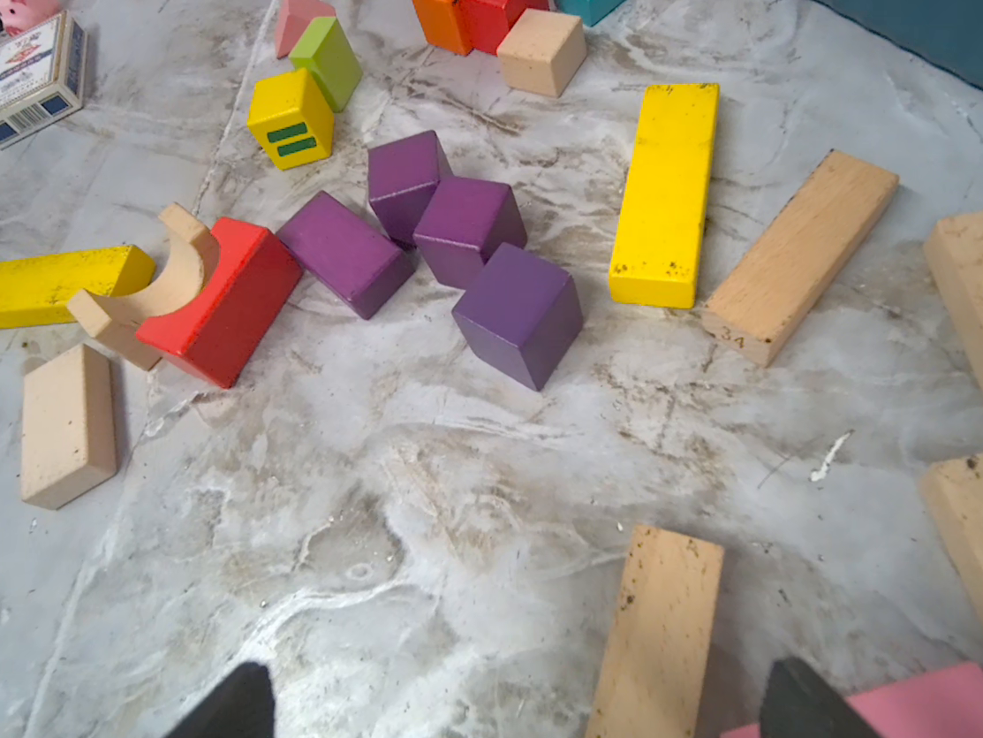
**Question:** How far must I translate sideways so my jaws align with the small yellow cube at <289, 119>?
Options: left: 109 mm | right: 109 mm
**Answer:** left: 109 mm

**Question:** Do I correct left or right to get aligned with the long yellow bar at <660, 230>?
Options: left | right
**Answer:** right

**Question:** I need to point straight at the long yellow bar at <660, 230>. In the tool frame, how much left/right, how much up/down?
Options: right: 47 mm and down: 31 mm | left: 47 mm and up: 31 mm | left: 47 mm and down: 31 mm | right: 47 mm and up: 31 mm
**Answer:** right: 47 mm and up: 31 mm

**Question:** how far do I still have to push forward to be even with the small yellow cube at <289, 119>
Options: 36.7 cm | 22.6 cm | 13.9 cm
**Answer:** 22.6 cm

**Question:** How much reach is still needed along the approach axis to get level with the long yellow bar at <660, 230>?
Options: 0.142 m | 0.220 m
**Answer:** 0.142 m

